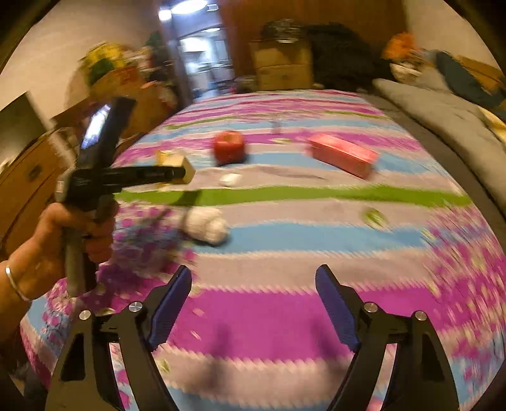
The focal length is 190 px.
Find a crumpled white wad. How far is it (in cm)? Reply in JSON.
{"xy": [207, 226], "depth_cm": 21.9}
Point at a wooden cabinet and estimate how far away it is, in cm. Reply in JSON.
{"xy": [281, 68], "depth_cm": 114.6}
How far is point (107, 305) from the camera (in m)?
0.174
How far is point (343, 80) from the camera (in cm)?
108.5
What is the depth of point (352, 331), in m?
0.061
